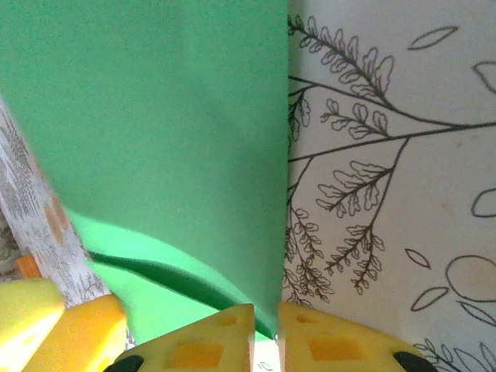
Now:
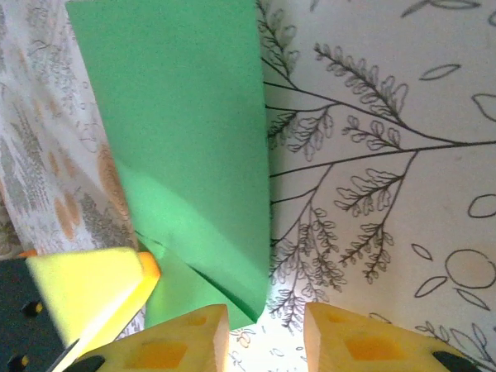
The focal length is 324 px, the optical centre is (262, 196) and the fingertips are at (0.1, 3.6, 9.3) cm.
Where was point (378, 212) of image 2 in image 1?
[365, 211]
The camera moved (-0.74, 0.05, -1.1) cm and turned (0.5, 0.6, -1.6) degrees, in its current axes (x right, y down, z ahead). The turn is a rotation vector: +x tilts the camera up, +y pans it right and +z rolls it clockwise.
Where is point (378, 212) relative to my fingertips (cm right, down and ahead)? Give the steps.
In image 1: (365, 211)
Lens distortion: small
Without the rotation = (365, 211) rotated by (-0.5, -0.6, 1.6) degrees = (361, 217)
Shift in x = 361 - 378 = -17 px
Pixels from centre = 361 - 262 = 99 px
Depth = (focal length · move right - pixels from centre · move ahead) / shift = (324 · (-0.74) - 99 · (-1.1)) / (-17) = (-239.76 - (-108.9)) / (-17) = -130.86 / (-17) = 7.7 cm
Right of the camera = (x - centre x) · depth / focal length = (378 - 262) · 7.7 / 324 = 2.8 cm
Down from the camera = (y - centre y) · depth / focal length = (212 - 196) · 7.7 / 324 = 0.4 cm
Offset = (right, down, depth) - fingertips = (2.8, 0.4, 7.7) - (0.1, 3.6, 9.3) = (2.7, -3.2, -1.6) cm
Would the fingertips close on that exact spot? no
